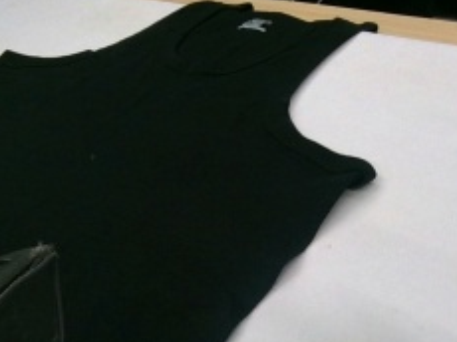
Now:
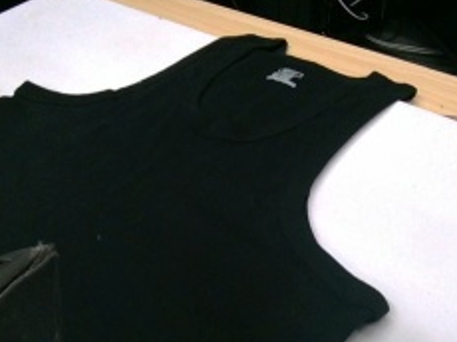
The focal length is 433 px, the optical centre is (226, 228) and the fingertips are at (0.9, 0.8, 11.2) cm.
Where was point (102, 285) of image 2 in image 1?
[99, 192]
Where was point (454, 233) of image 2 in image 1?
[427, 116]
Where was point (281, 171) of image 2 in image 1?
[260, 89]
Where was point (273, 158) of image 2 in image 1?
[251, 81]
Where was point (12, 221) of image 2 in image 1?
[4, 157]
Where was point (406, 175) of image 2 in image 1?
[377, 81]
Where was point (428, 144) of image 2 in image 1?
[394, 57]
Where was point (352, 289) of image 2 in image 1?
[338, 163]
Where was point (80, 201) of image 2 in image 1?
[70, 134]
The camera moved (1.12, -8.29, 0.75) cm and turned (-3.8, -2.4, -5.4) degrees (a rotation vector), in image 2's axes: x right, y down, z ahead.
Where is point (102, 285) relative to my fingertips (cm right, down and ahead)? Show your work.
Match in image 1: (99, 192)
Lens distortion: small
With the camera's turn undone = (99, 192) rotated by (3.8, 2.4, 5.4) degrees = (123, 153)
Parallax in y = 153 - 285 = -132 px
Pixels from centre = 153 - 228 = -75 px
Depth = (focal length * move down - pixels from centre * move ahead) / parallax = (433 * (-8.29) - (-75) * 0.75) / (-132) = (-3589.57 - (-56.25)) / (-132) = -3533.32 / (-132) = 26.8 cm
Right of the camera = (x - centre x) * depth / focal length = (102 - 226) * 26.8 / 433 = -7.7 cm
Down from the camera = (y - centre y) * depth / focal length = (285 - 228) * 26.8 / 433 = 3.5 cm
Offset = (right, down, depth) - fingertips = (-7.7, 3.5, 26.8) - (0.9, 0.8, 11.2) = (-8.6, 2.7, 15.6) cm
Would the fingertips close on that exact spot? no
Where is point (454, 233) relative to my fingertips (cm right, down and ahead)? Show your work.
Match in image 1: (427, 116)
Lens distortion: small
With the camera's turn undone = (427, 116) rotated by (3.8, 2.4, 5.4) degrees = (465, 103)
Parallax in y = 103 - 233 = -130 px
Pixels from centre = 103 - 228 = -125 px
Depth = (focal length * move down - pixels from centre * move ahead) / parallax = (433 * (-8.29) - (-125) * 0.75) / (-130) = (-3589.57 - (-93.75)) / (-130) = -3495.82 / (-130) = 26.9 cm
Right of the camera = (x - centre x) * depth / focal length = (454 - 226) * 26.9 / 433 = 14.2 cm
Down from the camera = (y - centre y) * depth / focal length = (233 - 228) * 26.9 / 433 = 0.3 cm
Offset = (right, down, depth) - fingertips = (14.2, 0.3, 26.9) - (0.9, 0.8, 11.2) = (13.3, -0.5, 15.7) cm
Would the fingertips close on that exact spot? no
